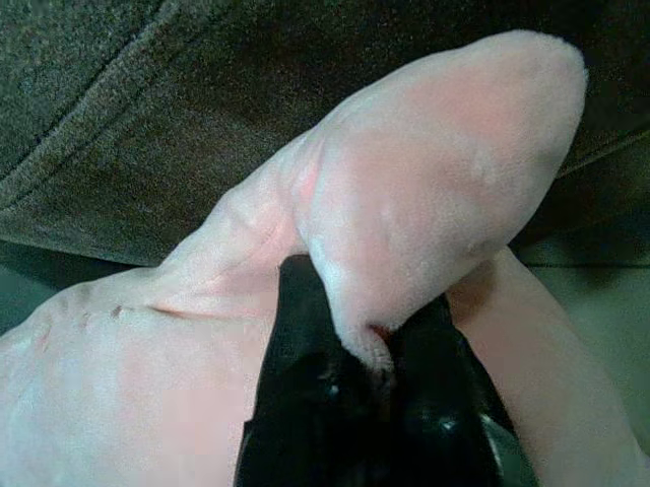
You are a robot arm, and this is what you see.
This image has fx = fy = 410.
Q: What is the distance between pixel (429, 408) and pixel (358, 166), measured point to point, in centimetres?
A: About 3.6 centimetres, straight-line.
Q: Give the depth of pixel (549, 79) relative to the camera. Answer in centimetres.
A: Roughly 6.3 centimetres.
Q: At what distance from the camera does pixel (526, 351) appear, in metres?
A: 0.092 metres or so.
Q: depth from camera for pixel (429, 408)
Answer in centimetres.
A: 5.9 centimetres or so.
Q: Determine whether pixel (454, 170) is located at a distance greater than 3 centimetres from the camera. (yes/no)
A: Yes
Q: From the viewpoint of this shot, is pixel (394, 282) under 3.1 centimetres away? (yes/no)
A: No
